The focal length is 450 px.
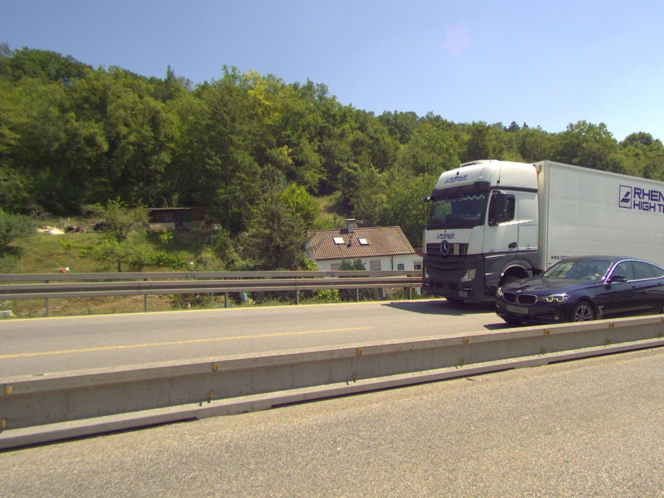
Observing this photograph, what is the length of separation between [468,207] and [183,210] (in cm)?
5259

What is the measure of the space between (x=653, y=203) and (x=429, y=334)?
11.7 m

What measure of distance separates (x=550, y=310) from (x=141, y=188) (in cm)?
6538

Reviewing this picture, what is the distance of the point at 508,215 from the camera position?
1172 centimetres

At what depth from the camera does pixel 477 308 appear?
37.0ft

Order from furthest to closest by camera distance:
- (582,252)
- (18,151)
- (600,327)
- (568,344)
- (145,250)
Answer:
(18,151) > (145,250) > (582,252) > (600,327) > (568,344)

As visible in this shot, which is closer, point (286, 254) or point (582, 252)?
point (582, 252)

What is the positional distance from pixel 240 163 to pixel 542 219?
49108 millimetres

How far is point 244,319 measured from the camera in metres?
9.30

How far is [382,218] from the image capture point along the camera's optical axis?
2421 inches

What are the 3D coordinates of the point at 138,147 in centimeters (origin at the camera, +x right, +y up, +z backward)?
(-2855, 1436, -6876)

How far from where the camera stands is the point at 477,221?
12107 millimetres

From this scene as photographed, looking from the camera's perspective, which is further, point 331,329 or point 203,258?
point 203,258

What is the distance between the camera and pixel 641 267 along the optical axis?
9690mm

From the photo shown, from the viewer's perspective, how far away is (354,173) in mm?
73414

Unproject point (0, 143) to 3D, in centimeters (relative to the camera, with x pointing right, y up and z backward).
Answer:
(-4288, 1314, -6135)

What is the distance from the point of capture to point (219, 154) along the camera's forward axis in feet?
187

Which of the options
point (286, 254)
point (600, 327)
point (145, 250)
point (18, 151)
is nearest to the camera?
point (600, 327)

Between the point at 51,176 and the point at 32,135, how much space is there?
973 cm

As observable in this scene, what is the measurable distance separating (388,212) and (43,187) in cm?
4390

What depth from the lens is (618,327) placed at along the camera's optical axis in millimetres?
6998

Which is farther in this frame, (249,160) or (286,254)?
(249,160)

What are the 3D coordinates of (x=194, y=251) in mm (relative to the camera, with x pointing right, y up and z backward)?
(-16093, -309, -53975)
